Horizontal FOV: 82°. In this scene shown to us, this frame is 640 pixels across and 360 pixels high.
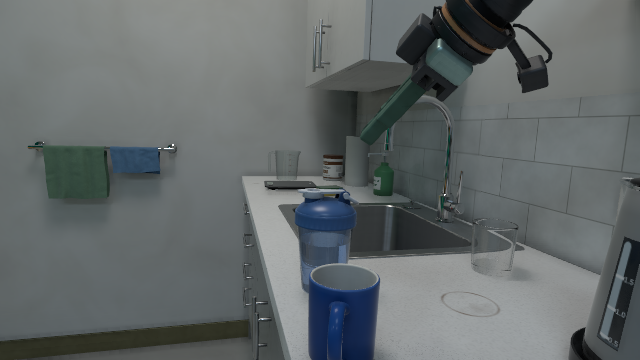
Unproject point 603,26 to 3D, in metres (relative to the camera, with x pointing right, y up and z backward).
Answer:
(0.538, 0.291, -0.705)

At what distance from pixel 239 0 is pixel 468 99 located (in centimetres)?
129.3

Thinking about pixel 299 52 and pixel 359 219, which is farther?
pixel 299 52

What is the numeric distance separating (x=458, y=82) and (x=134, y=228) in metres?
1.90

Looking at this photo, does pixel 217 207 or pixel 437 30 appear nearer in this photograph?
pixel 437 30

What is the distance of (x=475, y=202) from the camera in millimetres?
1068

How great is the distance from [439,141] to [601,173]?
57.1 centimetres

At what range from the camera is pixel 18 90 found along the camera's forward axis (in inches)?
65.95

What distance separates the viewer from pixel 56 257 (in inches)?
71.17

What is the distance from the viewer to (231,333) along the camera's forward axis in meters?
2.06

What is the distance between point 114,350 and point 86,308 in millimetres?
264

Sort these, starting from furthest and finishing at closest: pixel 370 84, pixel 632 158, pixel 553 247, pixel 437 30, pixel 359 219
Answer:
pixel 370 84 > pixel 359 219 > pixel 553 247 > pixel 632 158 > pixel 437 30

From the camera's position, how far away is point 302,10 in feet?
6.29

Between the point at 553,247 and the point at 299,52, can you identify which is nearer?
the point at 553,247

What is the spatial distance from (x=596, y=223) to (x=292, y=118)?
4.909 feet

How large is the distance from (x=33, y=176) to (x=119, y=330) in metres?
0.87

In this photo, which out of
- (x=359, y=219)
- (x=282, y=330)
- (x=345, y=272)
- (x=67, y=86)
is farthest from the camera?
(x=67, y=86)

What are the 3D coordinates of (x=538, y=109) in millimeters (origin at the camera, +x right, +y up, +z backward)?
(500, 161, -851)

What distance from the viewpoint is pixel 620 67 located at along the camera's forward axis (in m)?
0.68

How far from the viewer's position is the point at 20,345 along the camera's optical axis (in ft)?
5.95

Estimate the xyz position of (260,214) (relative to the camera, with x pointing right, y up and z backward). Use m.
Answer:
(-0.177, -0.103, -1.107)

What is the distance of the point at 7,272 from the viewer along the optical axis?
1.77 meters

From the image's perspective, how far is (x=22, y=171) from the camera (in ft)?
5.65
